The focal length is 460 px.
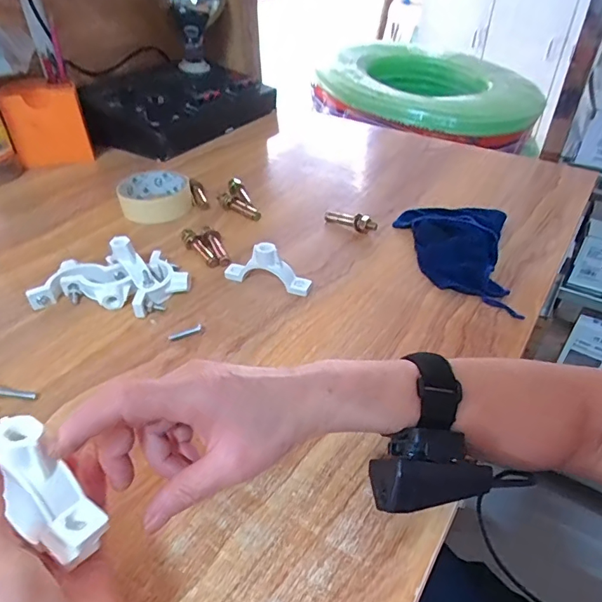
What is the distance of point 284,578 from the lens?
25.2 cm

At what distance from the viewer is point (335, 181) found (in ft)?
2.181

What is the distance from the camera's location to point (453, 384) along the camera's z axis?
0.280m

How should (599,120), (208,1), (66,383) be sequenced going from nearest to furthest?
(66,383) < (599,120) < (208,1)

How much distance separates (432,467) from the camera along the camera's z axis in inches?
10.14

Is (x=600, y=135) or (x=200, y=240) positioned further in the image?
(x=600, y=135)

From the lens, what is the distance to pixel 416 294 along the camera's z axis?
0.454 meters

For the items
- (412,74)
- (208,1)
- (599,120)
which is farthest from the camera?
(412,74)

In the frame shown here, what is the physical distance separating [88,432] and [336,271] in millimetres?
329

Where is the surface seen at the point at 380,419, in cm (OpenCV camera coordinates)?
(4.7, 6.9, 26.5)

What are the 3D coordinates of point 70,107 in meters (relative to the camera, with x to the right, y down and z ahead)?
(-0.328, -0.274, 0.695)

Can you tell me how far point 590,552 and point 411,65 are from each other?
1.279 meters

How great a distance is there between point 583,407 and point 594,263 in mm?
620

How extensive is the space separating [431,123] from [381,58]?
46.7cm

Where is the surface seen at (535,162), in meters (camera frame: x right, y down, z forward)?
(0.367, -0.216, 0.725)

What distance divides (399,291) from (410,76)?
1.079 metres

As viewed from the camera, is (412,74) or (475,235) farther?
(412,74)

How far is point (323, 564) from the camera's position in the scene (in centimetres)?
25.7

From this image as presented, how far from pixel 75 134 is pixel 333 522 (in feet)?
2.233

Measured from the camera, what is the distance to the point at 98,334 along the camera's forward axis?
1.370 feet

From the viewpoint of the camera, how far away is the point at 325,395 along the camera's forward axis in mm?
257

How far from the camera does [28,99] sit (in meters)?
0.671

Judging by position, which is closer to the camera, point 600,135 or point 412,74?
point 600,135
